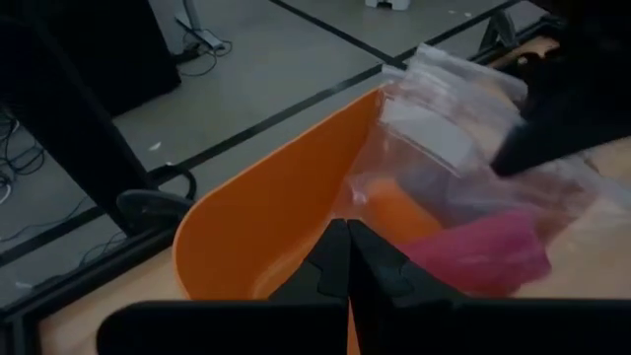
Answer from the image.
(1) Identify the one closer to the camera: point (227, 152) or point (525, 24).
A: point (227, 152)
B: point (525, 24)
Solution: B
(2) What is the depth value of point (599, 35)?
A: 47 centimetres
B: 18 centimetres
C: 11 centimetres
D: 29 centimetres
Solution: B
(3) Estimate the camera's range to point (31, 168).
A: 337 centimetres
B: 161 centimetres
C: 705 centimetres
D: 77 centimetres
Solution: B
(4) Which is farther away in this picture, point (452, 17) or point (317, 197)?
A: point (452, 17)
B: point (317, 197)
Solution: A
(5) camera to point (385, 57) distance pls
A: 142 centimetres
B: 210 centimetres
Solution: B
